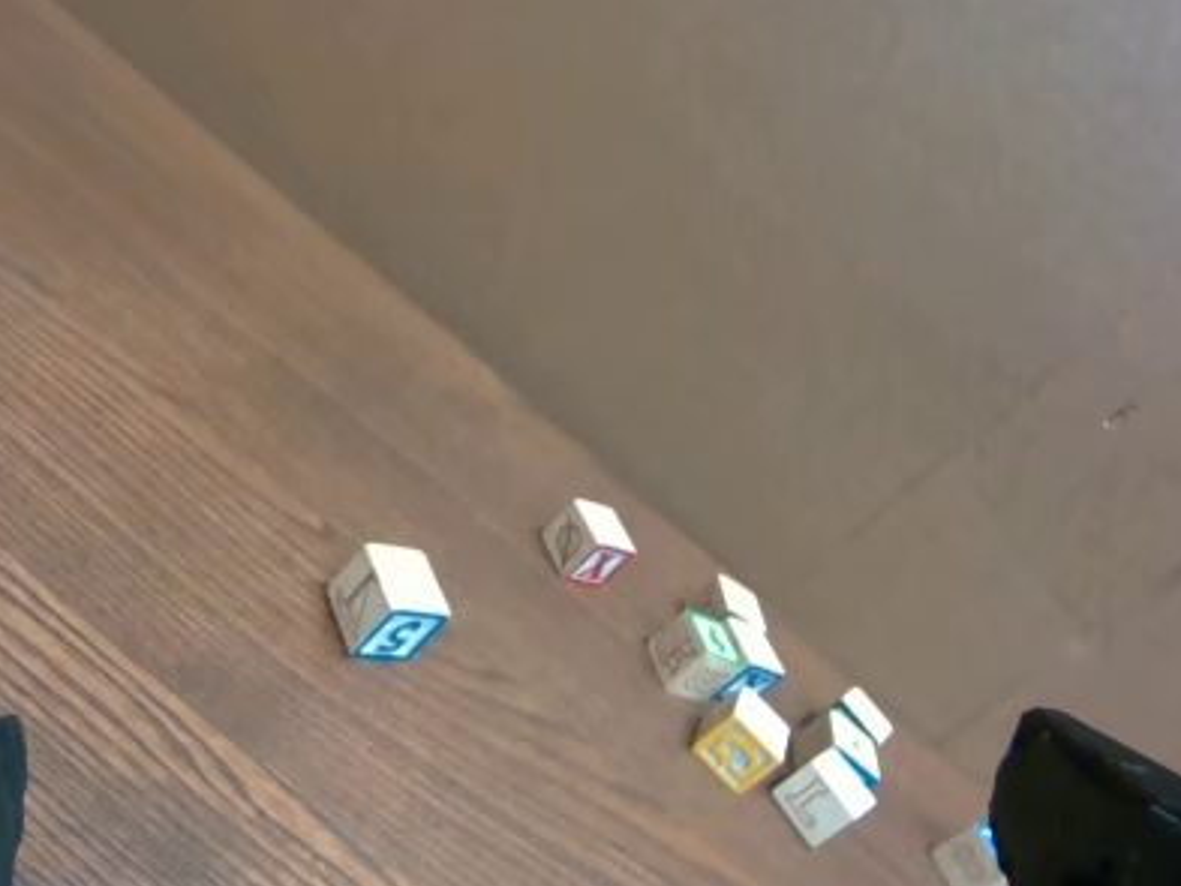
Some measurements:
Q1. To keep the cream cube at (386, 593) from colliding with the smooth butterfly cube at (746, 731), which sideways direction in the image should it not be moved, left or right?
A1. right

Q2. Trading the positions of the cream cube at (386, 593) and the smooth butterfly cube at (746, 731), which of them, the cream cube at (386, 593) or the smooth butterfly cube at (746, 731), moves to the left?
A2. the smooth butterfly cube

